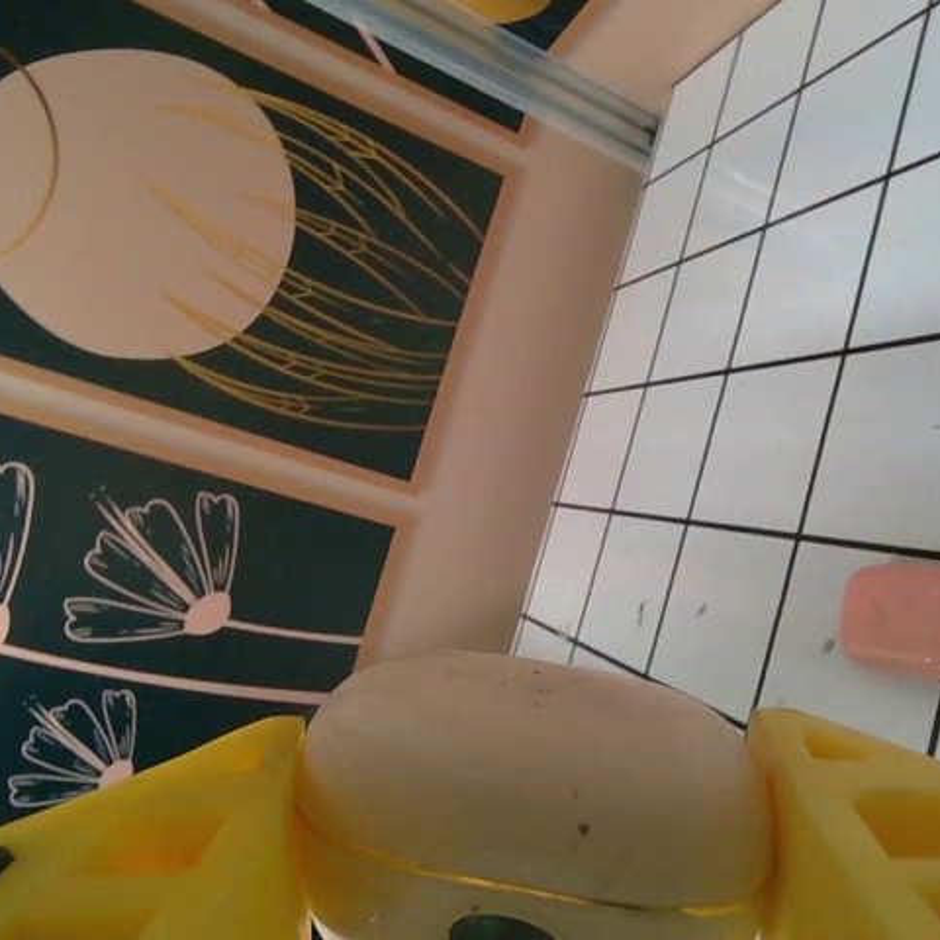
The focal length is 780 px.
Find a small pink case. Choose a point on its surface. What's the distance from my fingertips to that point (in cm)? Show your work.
Where the fingertips would meet: at (531, 763), depth ≈ 9.3 cm
Small pink case: at (911, 619), depth ≈ 29.7 cm
Forward = object depth - fingertip depth = 29.7 - 9.3 = 20.4 cm
Right of the fingertips ≈ 15.1 cm
Down from the fingertips ≈ 2.0 cm
Straight-line distance = √(forward² + right² + down²) = √(20.4² + 15.1² + 2.0²) = 25.5 cm
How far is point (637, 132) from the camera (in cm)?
76.8
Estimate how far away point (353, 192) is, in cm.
69.1
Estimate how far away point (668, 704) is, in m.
0.085
